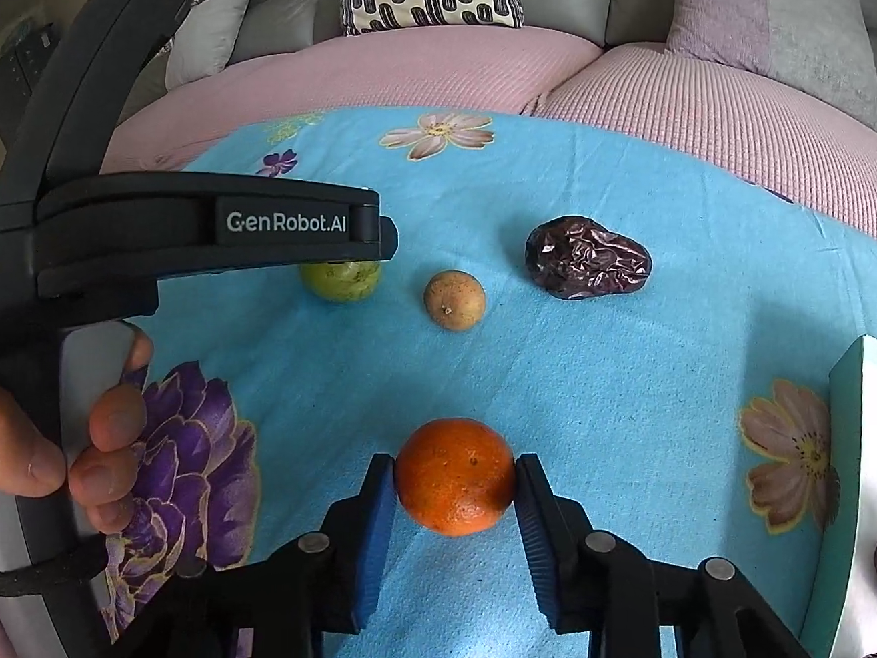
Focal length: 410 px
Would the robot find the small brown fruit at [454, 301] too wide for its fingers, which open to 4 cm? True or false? false
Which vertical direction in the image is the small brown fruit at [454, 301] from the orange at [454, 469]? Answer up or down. up
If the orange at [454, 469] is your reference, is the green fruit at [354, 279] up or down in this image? up
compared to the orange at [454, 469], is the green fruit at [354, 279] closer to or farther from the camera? farther
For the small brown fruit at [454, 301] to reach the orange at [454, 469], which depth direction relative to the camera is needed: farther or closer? closer
